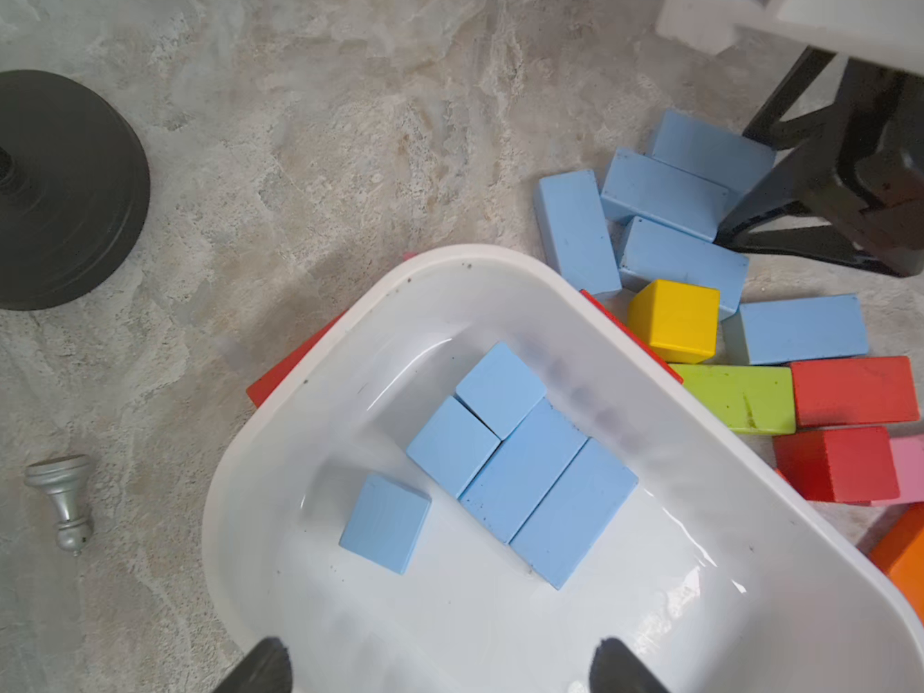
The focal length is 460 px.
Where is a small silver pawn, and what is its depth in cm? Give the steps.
Location: (64, 500)
Edge pixels: (55, 459), (62, 548)
Apparent size = √((62 − 55)² + (548 − 459)²) = 89 px
Actual size ≈ 3.8 cm
Depth = focal length × actual size / apparent size = 460 × 3.8 / 89 = 19.6 cm
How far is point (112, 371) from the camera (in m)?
0.221
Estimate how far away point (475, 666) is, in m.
0.207
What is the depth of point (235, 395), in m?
0.221
